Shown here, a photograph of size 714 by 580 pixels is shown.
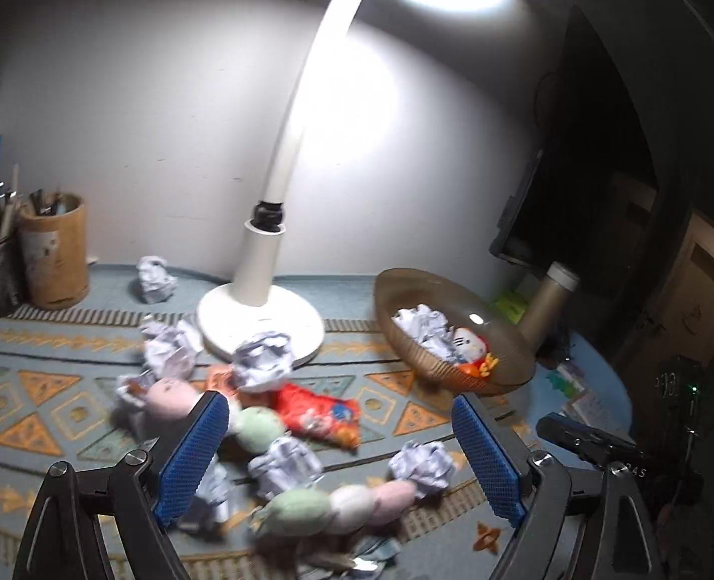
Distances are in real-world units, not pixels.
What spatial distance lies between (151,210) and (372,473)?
1.314 feet

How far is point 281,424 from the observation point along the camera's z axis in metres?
0.216

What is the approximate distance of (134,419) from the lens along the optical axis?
179mm

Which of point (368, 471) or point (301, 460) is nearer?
point (301, 460)

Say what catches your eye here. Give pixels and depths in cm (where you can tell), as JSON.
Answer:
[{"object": "wooden pen cup", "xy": [55, 251]}, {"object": "bowl", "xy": [401, 296], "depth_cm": 49.3}, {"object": "red snack packet", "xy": [318, 414], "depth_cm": 25.9}]

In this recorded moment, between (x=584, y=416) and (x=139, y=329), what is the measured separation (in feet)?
2.240

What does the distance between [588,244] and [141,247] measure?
79.9 centimetres

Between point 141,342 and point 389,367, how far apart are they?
0.995 ft

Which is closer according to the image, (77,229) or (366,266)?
(77,229)

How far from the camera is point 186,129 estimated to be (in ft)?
0.968

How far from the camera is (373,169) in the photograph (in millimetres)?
429

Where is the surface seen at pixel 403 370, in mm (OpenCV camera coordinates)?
(62, 106, 396)

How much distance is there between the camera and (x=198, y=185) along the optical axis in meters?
0.340

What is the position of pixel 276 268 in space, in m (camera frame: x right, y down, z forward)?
(-0.120, -0.033, 0.452)

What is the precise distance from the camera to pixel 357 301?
0.506m

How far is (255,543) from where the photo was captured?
6.08 inches

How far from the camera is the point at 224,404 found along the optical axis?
0.335ft
